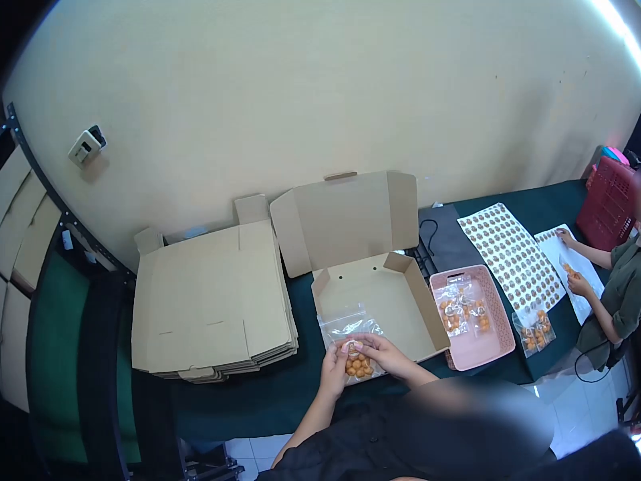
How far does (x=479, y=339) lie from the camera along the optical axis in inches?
23.65

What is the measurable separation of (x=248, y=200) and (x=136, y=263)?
466 millimetres

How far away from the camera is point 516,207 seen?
90.7cm

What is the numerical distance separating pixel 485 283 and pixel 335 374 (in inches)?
24.16

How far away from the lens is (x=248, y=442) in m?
1.03

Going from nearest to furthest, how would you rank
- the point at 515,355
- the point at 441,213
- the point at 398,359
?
the point at 398,359, the point at 515,355, the point at 441,213

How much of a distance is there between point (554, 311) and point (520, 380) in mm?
327

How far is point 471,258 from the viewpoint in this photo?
29.46 inches

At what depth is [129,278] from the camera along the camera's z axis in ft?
2.36

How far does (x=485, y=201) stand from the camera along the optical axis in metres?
0.91

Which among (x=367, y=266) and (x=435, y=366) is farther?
(x=367, y=266)

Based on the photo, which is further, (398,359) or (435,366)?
(435,366)

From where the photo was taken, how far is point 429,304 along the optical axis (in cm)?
66.3

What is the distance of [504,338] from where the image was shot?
0.57 metres

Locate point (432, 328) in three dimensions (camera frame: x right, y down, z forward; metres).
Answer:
(0.323, 0.260, 0.633)

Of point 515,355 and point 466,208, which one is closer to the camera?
point 515,355

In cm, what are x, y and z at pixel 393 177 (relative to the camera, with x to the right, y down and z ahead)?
(23.1, -20.3, 74.6)

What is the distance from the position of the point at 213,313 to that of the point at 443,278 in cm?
68.9

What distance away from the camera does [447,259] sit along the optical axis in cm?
76.1

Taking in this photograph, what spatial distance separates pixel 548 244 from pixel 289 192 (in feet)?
3.71

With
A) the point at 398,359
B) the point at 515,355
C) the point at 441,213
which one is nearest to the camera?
the point at 398,359

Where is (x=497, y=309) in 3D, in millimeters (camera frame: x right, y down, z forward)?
(567, 227, 624)

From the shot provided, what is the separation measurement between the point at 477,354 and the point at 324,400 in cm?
49.3
